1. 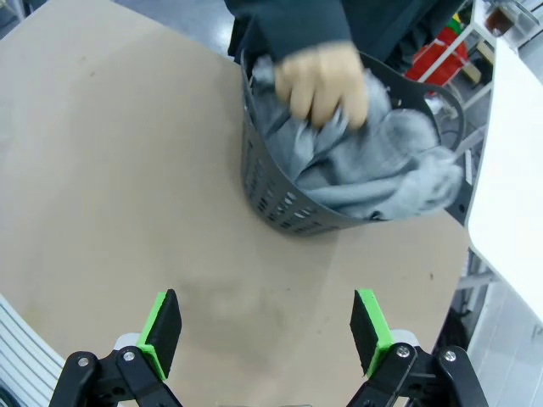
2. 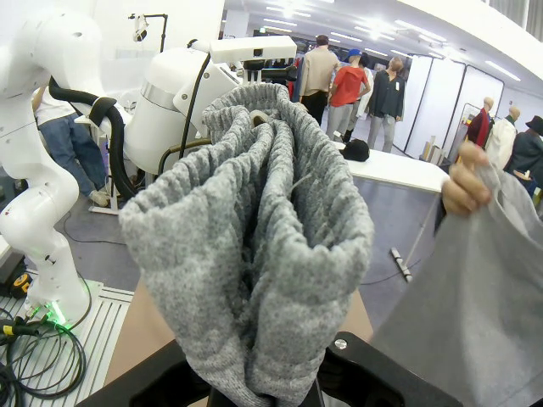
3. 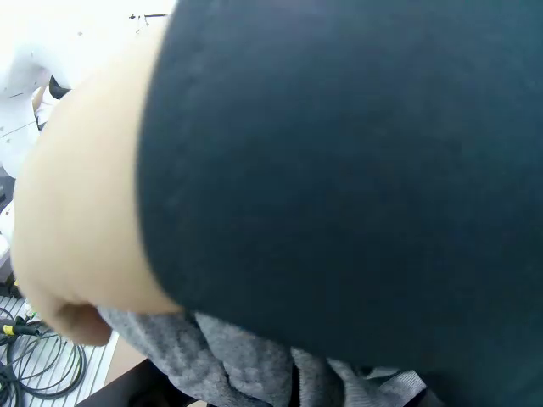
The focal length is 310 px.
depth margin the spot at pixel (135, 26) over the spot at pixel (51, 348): 1398 millimeters
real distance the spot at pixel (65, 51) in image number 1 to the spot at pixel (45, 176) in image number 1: 293 millimeters
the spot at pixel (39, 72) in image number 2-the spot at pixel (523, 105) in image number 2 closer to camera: the spot at pixel (39, 72) in image number 2
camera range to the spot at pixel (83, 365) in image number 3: 585 millimeters
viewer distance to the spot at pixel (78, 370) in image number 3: 568 millimeters
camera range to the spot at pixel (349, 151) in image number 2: 1870 millimeters
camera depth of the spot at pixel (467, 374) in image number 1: 72 millimeters
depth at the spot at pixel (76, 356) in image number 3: 600 millimeters
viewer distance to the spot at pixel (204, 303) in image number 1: 413 millimeters
